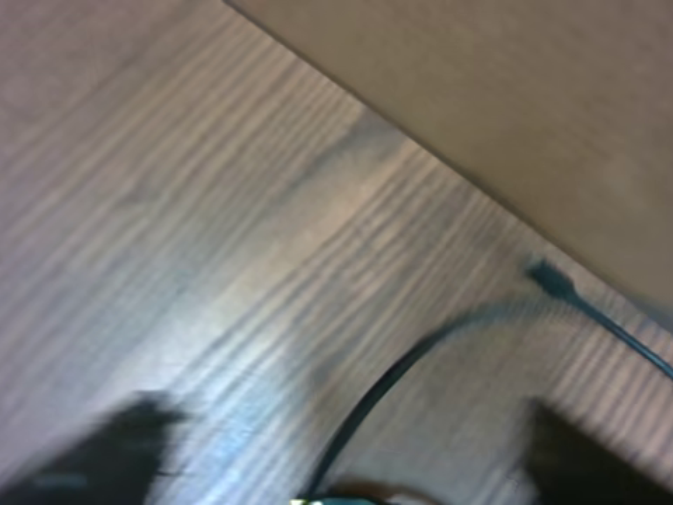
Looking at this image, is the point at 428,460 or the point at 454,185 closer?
the point at 428,460

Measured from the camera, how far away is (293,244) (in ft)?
0.752

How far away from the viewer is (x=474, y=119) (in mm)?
210

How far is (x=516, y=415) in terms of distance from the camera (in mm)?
214

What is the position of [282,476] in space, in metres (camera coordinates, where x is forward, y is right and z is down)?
(0.207, -0.024, 0.102)

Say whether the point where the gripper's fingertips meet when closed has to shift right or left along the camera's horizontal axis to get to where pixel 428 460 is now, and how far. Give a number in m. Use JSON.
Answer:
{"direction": "right", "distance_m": 0.039}

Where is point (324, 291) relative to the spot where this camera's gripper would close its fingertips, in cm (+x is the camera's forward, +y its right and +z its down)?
(13.0, -0.9, -1.5)

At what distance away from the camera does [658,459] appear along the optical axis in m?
0.210

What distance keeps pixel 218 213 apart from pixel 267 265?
0.037 metres

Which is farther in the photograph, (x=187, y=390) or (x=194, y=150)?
(x=194, y=150)

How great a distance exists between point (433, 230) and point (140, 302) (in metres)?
0.149

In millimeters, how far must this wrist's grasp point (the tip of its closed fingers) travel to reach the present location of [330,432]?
127

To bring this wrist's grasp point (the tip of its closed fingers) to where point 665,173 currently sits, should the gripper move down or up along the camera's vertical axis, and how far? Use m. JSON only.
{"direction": "up", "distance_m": 0.064}

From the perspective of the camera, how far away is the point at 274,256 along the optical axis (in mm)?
228

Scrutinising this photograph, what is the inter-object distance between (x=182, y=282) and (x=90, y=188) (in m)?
0.069

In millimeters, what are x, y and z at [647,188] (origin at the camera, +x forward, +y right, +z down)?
(176, 124, -25)

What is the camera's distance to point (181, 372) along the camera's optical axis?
0.709ft

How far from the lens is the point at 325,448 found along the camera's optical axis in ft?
0.689

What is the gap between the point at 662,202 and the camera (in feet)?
0.579

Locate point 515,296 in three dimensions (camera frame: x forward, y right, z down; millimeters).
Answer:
(225, 90, 22)

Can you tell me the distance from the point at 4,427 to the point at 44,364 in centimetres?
3.1

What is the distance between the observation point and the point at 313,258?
0.228 meters

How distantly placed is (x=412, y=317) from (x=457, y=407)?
0.047 meters

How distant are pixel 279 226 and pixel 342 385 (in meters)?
0.083

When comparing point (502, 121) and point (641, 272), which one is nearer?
point (502, 121)
